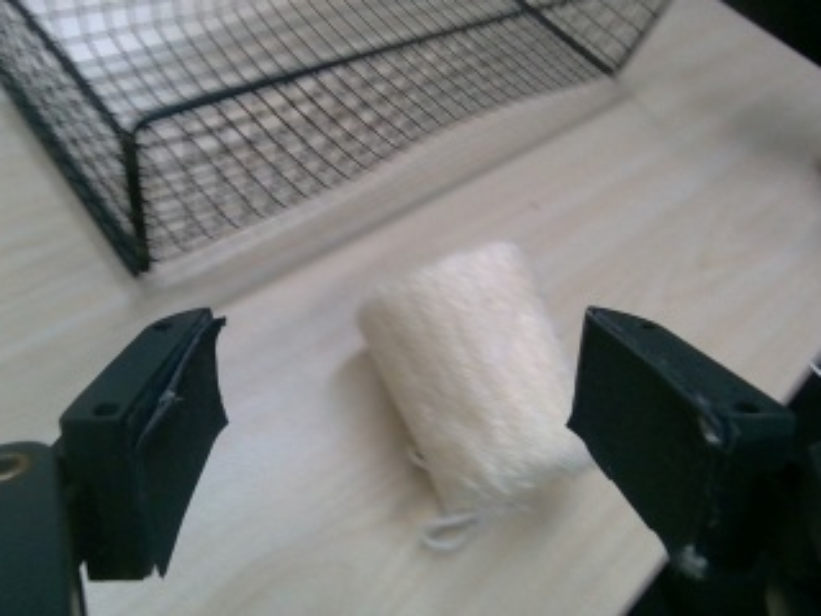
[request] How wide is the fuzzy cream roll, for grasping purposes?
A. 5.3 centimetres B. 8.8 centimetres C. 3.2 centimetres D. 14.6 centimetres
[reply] A.
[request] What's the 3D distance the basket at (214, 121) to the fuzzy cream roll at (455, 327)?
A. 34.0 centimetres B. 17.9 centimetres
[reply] B.
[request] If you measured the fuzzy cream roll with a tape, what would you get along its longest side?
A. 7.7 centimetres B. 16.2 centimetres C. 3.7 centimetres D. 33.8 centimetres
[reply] A.
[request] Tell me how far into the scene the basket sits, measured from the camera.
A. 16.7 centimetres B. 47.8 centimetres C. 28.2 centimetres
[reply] C.
